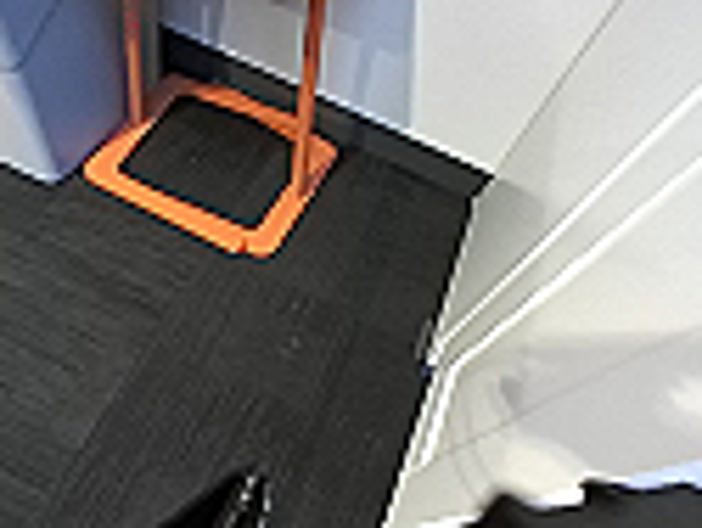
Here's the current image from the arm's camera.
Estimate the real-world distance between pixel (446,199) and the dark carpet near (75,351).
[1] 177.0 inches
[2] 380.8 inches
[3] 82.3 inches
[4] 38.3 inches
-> 4
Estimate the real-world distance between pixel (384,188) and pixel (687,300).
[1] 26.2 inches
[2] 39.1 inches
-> 2
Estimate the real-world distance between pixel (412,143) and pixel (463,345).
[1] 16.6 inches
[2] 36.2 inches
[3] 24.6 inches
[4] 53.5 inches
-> 3
